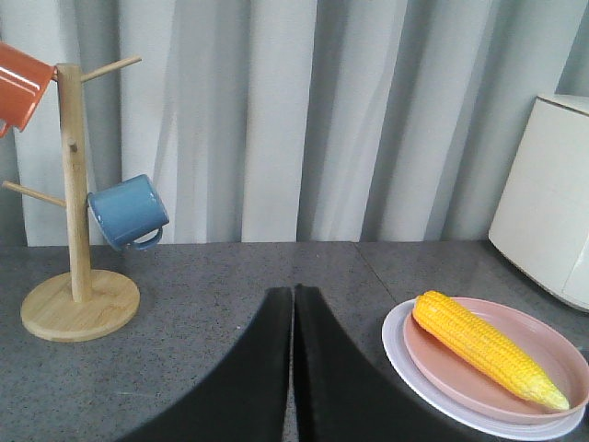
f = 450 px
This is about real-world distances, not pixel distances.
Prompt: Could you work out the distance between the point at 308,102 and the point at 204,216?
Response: 24.1 cm

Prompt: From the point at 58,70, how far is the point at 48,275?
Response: 29.6 cm

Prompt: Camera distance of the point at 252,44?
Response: 63.0 cm

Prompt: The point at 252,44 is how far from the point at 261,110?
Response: 8.9 cm

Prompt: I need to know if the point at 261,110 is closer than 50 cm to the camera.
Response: no

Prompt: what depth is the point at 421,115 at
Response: 75.3 cm

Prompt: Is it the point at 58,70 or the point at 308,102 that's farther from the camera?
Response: the point at 308,102

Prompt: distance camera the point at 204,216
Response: 72.1 cm

